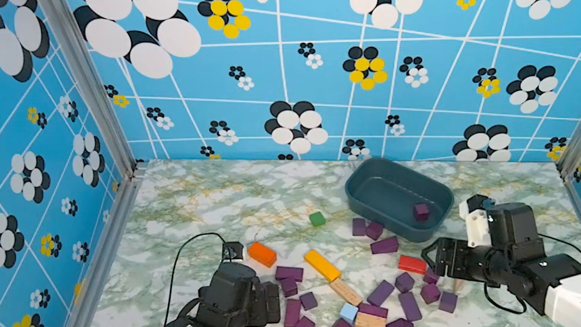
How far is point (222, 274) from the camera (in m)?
0.651
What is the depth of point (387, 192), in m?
1.168
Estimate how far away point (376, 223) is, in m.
1.073
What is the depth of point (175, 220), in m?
1.121
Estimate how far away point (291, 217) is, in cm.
112.3
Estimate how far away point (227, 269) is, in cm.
67.3
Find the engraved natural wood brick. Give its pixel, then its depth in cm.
(343, 291), 97.6 cm
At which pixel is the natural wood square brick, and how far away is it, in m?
(365, 324), 0.918 m
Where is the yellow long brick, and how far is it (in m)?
(322, 265), 1.030 m
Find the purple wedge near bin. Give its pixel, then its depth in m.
(390, 244), 1.071 m
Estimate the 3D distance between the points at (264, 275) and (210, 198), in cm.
27.7
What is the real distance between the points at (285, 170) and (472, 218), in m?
0.571
